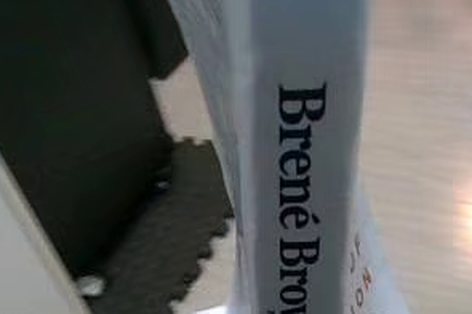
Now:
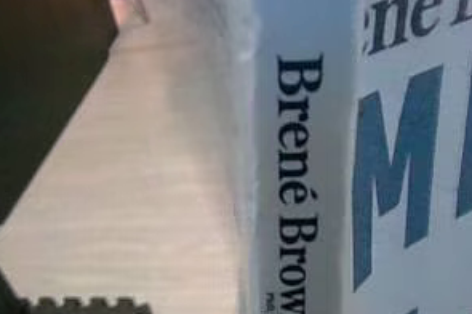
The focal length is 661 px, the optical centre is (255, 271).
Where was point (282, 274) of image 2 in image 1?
on the gripper
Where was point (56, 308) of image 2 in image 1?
[194, 146]
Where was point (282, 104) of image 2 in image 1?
moved
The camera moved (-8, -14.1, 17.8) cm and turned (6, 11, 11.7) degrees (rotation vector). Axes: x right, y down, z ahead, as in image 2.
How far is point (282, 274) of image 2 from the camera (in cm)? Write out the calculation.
Same point in image 1: it moves with the camera, so can't triangulate
Estimated depth ≈ 8.1 cm
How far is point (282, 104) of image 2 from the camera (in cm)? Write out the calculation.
Same point in image 1: it moved, so can't triangulate
Estimated depth ≈ 6.9 cm
